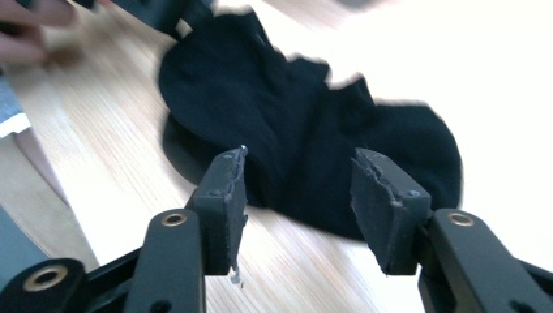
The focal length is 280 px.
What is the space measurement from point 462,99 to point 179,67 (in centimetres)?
17.3

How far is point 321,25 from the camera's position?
0.198 m

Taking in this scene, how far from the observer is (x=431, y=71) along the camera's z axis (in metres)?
0.172

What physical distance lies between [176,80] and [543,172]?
0.682 feet

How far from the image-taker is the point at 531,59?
0.168m

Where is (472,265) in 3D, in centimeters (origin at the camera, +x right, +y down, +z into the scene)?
(3.7, 2.1, 5.3)

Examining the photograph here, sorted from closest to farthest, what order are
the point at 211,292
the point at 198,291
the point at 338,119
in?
the point at 198,291, the point at 211,292, the point at 338,119

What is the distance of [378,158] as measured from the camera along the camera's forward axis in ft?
0.307

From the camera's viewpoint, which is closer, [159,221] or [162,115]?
[159,221]

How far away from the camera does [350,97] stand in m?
0.168

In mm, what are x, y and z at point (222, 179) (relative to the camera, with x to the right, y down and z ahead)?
(-15, 6, 79)

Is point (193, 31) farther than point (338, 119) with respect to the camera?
Yes

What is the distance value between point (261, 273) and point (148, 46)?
17.8cm

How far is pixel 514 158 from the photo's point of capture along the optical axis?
143mm

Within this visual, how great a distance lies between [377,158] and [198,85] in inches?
5.05

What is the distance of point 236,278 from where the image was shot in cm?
13.1

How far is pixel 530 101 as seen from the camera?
0.156 metres

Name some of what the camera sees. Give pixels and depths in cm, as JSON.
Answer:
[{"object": "sock", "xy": [294, 131], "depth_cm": 16.1}]
